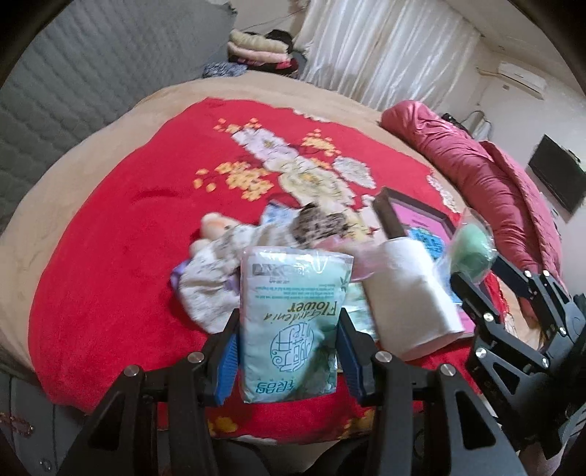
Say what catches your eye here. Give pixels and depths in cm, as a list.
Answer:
- green sponge (472, 252): 13.2 cm
- pale green tissue pack (290, 322): 9.4 cm
- white paper roll (407, 293): 19.7 cm
- red floral blanket (109, 238): 19.0 cm
- floral cloth (219, 267): 17.3 cm

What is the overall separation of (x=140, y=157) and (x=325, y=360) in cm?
38.8

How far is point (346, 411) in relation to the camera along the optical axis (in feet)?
0.564

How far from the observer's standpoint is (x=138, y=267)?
0.615 ft

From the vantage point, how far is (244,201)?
0.298 metres

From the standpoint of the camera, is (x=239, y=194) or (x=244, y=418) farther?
(x=239, y=194)

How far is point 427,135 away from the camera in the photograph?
2.855ft

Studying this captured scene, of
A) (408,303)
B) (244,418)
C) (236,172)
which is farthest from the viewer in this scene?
(236,172)

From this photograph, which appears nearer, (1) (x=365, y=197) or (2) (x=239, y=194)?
(2) (x=239, y=194)

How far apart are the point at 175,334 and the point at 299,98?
1.059 meters

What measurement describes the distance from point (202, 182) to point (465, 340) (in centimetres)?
46.5

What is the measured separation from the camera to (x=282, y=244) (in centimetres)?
18.3

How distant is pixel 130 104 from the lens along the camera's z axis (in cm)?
45.3

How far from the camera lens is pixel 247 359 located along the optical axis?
9.1 cm

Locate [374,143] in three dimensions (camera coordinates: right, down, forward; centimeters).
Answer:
(28.0, -37.5, 64.8)

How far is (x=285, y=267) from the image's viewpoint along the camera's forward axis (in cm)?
9.3

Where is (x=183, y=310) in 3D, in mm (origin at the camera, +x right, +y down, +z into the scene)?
(-96, 49, 181)

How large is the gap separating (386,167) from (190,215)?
545 mm
